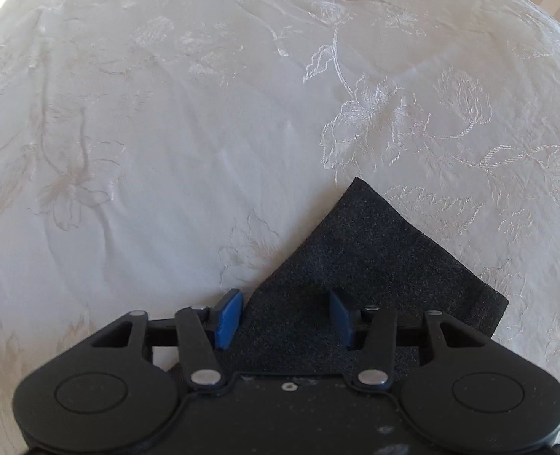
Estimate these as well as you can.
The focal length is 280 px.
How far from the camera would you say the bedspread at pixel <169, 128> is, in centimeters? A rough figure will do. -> Looks like 17cm.
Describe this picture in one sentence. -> A black gripper with blue-padded fingers is over a piece of dark fabric lying on a shiny, pale cloth with a floral pattern.
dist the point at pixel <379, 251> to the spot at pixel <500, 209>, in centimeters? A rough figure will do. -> Just about 11cm.
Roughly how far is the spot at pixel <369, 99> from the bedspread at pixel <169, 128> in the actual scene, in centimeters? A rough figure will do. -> My estimate is 15cm.
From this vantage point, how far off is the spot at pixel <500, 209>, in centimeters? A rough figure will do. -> Roughly 17cm from the viewpoint.
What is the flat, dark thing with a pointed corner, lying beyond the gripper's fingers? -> a piece of black fabric
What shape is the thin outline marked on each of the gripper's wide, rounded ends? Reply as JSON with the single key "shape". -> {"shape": "oval"}
